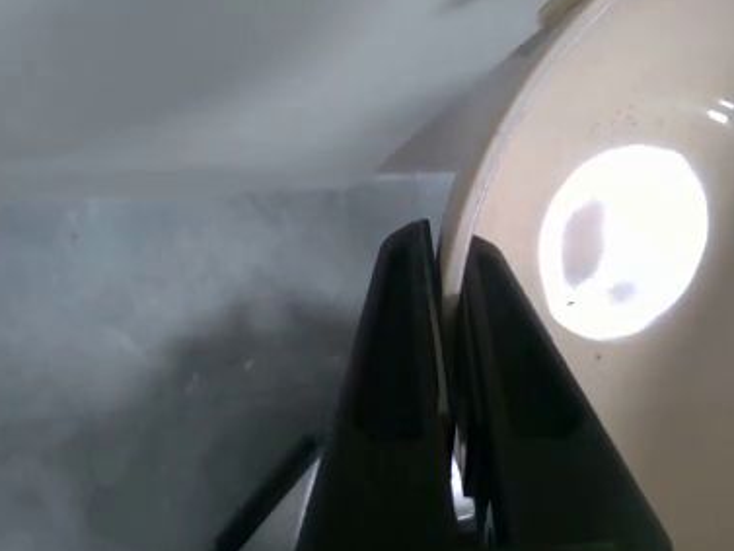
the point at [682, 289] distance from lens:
16.9 cm
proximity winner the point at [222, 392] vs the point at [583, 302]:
The point at [583, 302]
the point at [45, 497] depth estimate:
68.3 cm
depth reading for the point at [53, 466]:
68.4 cm
